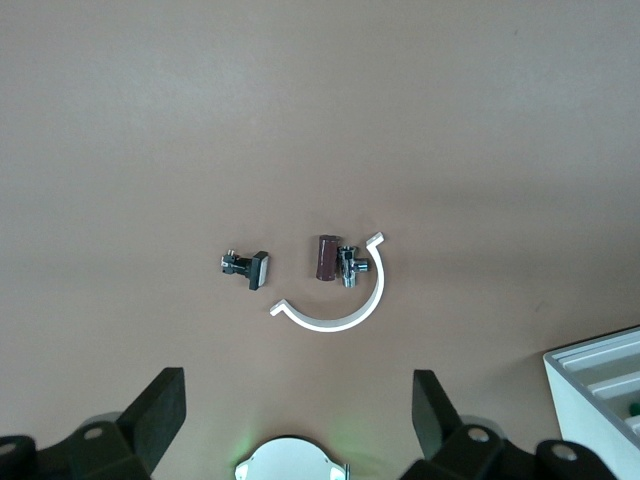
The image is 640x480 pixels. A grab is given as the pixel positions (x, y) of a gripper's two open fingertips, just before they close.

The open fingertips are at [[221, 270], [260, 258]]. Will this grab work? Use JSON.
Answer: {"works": false, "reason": "finger_hits_object"}

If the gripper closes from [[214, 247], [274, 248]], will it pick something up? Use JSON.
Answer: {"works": false, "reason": "slips"}

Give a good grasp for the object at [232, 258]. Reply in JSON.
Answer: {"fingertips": [[251, 244], [252, 292]]}

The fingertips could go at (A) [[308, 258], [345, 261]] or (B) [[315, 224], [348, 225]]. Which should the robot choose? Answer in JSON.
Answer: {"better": "A", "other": "misses"}

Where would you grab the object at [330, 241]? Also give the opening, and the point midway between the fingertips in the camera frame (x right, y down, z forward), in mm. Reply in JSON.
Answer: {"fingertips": [[311, 254], [343, 258]], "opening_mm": 46, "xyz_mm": [6, 17, 558]}

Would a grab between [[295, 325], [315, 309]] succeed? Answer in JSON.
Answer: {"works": true}

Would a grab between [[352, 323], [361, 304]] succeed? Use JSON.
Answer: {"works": false, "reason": "finger_hits_object"}

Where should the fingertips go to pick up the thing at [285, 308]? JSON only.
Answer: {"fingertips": [[354, 297], [368, 322]]}

